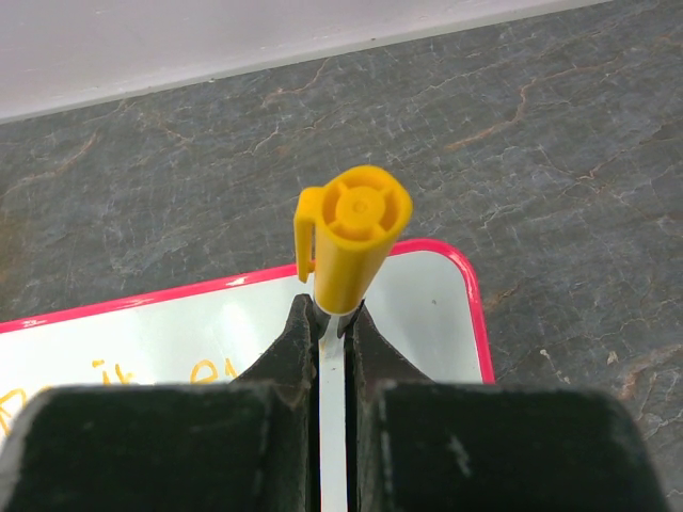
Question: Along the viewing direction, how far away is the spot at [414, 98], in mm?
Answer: 465mm

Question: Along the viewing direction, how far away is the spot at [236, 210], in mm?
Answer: 465mm

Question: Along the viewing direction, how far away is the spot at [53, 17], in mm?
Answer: 519mm

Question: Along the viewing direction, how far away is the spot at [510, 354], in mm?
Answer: 336mm

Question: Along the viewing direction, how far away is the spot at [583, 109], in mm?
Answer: 406mm

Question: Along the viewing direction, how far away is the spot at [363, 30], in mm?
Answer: 527mm

